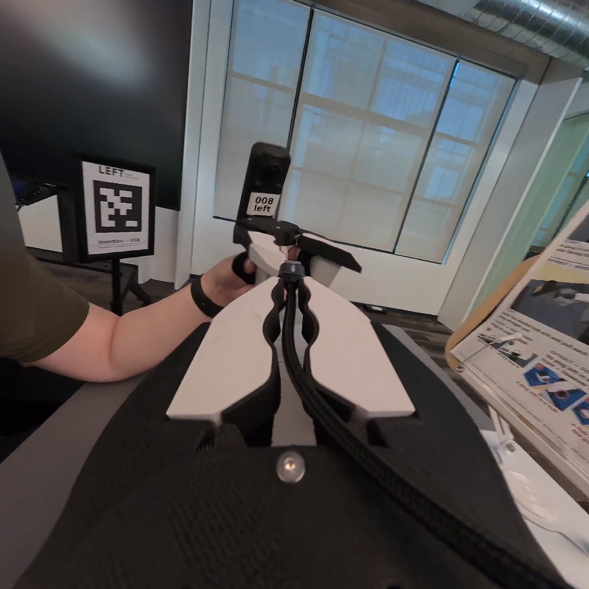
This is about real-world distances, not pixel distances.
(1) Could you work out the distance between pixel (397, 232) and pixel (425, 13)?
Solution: 77.8 inches
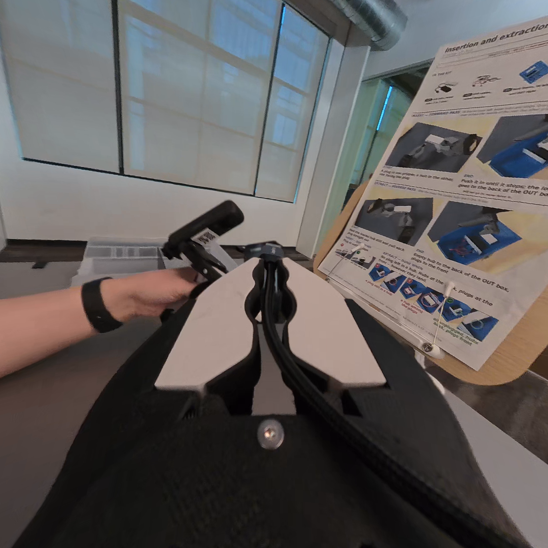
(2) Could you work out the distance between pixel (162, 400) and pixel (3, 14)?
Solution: 123.3 inches
